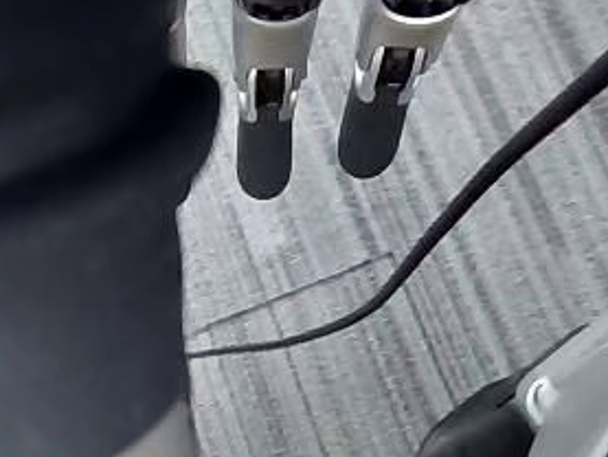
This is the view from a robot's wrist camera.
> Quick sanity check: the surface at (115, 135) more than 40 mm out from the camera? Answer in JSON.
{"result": true}
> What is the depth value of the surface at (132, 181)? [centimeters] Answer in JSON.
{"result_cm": 7.1}
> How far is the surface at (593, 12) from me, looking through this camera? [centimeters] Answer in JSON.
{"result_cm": 63.8}
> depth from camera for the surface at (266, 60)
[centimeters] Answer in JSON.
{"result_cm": 15.4}
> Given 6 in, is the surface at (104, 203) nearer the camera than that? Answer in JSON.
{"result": true}
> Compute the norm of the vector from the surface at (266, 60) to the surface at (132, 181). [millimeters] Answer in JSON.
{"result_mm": 90}
